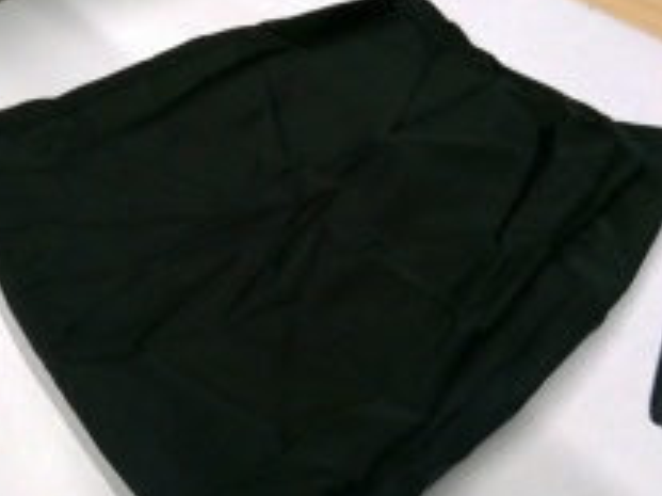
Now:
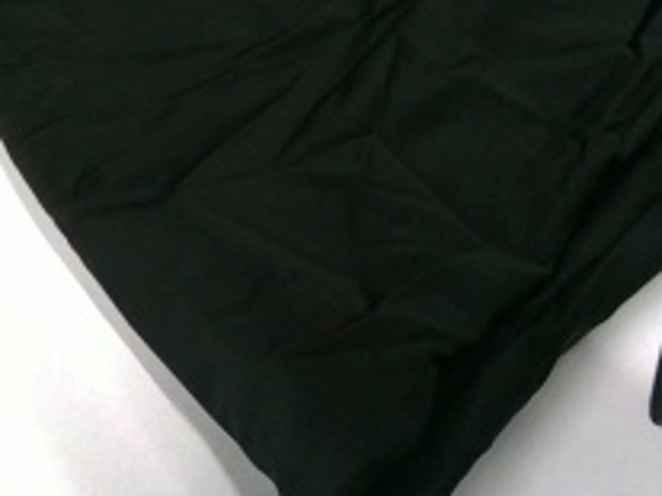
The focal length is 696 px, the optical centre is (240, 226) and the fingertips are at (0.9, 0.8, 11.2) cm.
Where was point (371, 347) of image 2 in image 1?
[282, 482]
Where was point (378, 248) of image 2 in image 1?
[295, 399]
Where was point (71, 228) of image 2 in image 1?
[59, 374]
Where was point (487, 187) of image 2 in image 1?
[382, 350]
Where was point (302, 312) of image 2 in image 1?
[234, 450]
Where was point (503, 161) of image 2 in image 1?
[395, 329]
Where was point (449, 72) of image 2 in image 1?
[358, 253]
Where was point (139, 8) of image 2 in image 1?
[119, 183]
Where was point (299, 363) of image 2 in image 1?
[229, 493]
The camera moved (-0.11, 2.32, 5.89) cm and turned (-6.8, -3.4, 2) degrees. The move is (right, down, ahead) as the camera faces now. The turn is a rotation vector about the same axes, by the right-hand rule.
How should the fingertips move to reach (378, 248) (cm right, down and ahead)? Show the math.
Match in image 1: (295, 399)
Lens distortion: small
With the camera's turn undone = (295, 399) rotated by (6.8, 3.4, -2) degrees = (340, 312)
Parallax in y = 312 − 248 = 64 px
Pixels from centre = 312 − 226 = 86 px
Depth = (focal length × move down − pixels from centre × move ahead) ÷ parallax = (696 × 2.32 − 86 × 5.89) ÷ 64 = (1614.72 − 506.54) ÷ 64 = 1108.18 ÷ 64 = 17.3 cm
Right of the camera = (x − centre x) × depth ÷ focal length = (378 − 240) × 17.3 ÷ 696 = 3.4 cm
Down from the camera = (y − centre y) × depth ÷ focal length = (248 − 226) × 17.3 ÷ 696 = 0.5 cm
Offset = (right, down, depth) − fingertips = (3.4, 0.5, 17.3) − (0.9, 0.8, 11.2) = (2.5, -0.3, 6.1) cm
If I closed now, would that point be between the fingertips? no
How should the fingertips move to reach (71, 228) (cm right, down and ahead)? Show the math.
Match in image 1: (59, 374)
Lens distortion: small
With the camera's turn undone = (59, 374) rotated by (6.8, 3.4, -2) degrees = (109, 293)
Parallax in y = 293 − 228 = 65 px
Pixels from centre = 293 − 226 = 67 px
Depth = (focal length × move down − pixels from centre × move ahead) ÷ parallax = (696 × 2.32 − 67 × 5.89) ÷ 65 = (1614.72 − 394.63) ÷ 65 = 1220.09 ÷ 65 = 18.8 cm
Right of the camera = (x − centre x) × depth ÷ focal length = (71 − 240) × 18.8 ÷ 696 = -4.6 cm
Down from the camera = (y − centre y) × depth ÷ focal length = (228 − 226) × 18.8 ÷ 696 = 0.1 cm
Offset = (right, down, depth) − fingertips = (-4.6, 0.1, 18.8) − (0.9, 0.8, 11.2) = (-5.5, -0.7, 7.6) cm
If I closed now, would that point be between the fingertips? no
